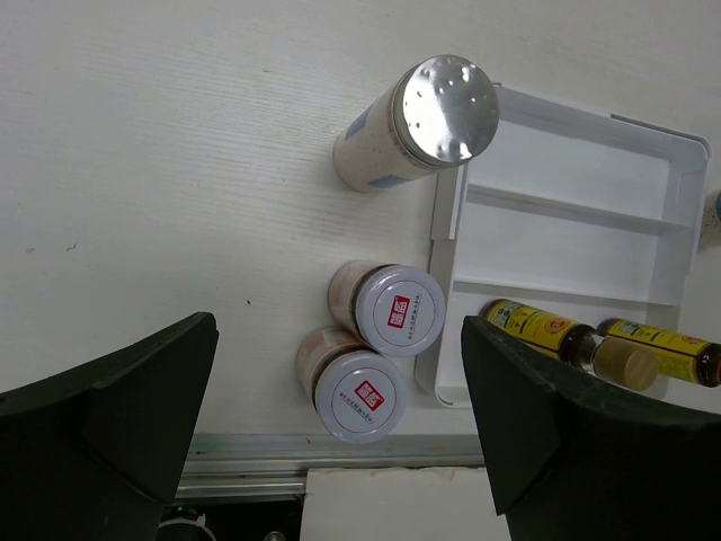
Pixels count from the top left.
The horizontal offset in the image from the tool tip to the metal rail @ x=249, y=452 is 0.081 m left.
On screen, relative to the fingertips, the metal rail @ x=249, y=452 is lower.
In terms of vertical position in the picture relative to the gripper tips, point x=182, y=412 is further down.
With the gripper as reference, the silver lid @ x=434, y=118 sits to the right.
